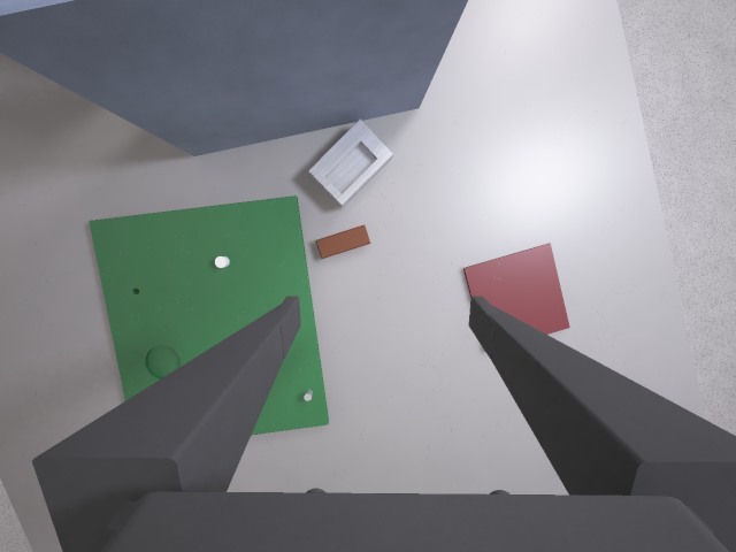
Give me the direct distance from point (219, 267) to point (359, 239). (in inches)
5 inches
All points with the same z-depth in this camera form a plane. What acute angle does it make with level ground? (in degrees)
6°
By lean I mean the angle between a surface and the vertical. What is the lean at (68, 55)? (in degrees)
0°
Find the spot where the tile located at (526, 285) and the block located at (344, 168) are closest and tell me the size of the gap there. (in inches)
5 inches
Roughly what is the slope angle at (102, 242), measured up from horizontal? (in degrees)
0°
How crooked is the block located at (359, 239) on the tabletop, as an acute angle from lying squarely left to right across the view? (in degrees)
18°
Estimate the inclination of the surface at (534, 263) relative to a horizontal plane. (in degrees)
0°
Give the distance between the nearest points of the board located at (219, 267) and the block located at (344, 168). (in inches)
1 inch
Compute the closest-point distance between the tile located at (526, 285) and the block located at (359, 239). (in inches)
4 inches
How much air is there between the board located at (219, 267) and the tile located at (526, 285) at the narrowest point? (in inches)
6 inches
